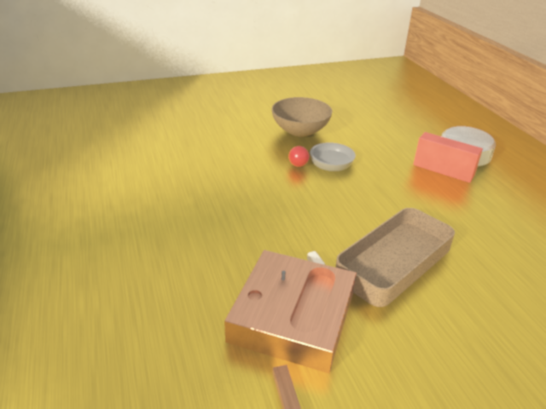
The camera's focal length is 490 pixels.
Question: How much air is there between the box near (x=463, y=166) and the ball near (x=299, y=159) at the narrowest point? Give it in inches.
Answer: 6.7

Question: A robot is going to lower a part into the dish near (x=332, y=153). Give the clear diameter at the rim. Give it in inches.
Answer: 2.6

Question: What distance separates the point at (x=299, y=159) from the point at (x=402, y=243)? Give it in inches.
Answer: 8.6

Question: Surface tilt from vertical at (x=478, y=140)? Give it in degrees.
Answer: 90

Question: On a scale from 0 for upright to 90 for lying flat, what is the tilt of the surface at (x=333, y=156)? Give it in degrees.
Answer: 90

